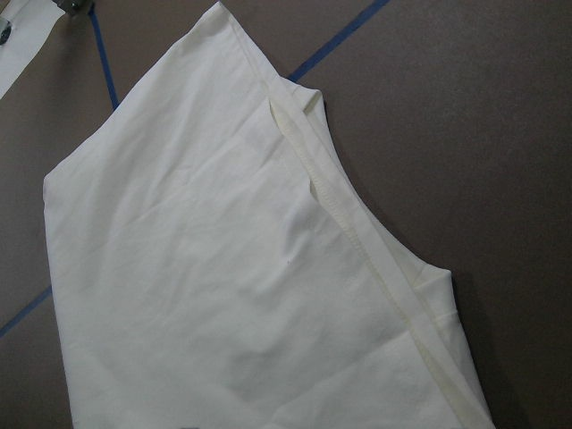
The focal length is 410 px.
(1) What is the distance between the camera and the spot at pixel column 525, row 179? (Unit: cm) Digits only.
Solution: 22.8
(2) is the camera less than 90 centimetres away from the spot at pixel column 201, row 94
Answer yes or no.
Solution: yes
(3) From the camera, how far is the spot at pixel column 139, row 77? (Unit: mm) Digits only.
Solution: 469
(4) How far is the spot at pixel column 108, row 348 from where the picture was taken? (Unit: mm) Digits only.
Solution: 375
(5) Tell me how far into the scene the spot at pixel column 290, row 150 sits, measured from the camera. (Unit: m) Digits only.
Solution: 0.313
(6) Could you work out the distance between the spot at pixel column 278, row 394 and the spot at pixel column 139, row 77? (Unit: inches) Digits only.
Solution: 14.7
